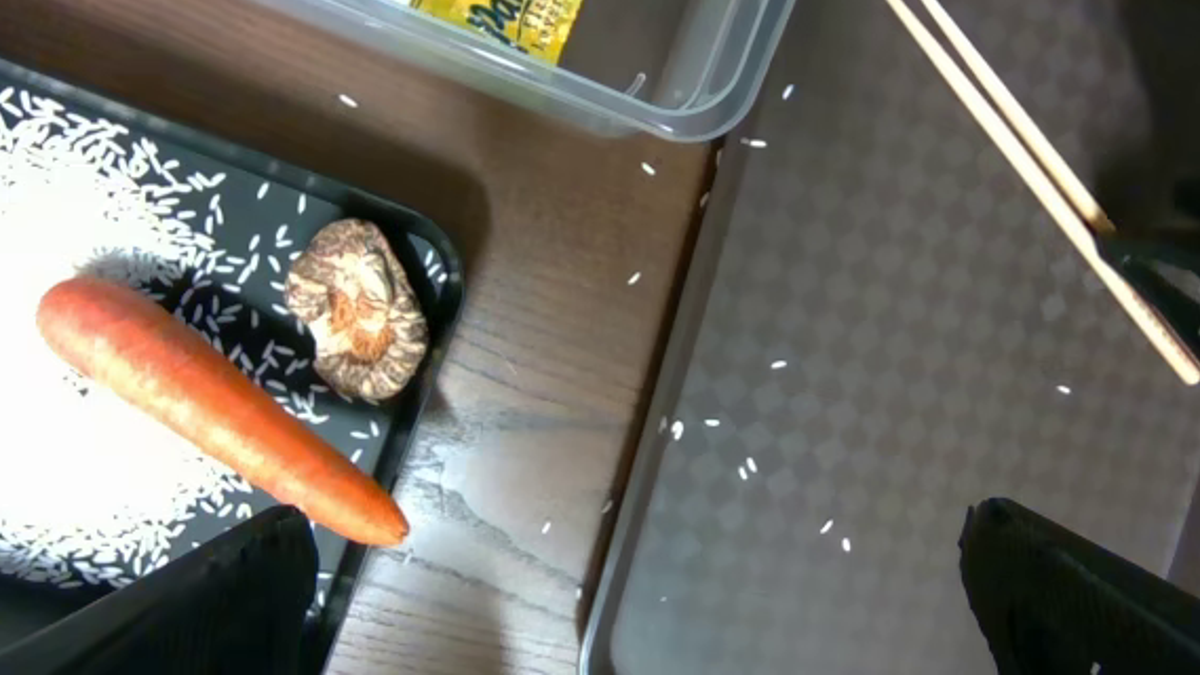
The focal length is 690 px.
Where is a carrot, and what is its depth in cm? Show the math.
Position in the image: (112, 334)
Opposite edges: (48, 293), (405, 522)
Apparent size = √((405 - 48)² + (522 - 293)²) = 424 px
True size ≈ 13.1 cm
Distance from the camera = focal length · true size / apparent size = 690 · 13.1 / 424 = 21.3 cm
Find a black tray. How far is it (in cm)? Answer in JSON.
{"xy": [336, 201], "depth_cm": 24.8}
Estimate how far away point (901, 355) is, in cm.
30.0
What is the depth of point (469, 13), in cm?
24.0
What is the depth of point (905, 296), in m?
0.297
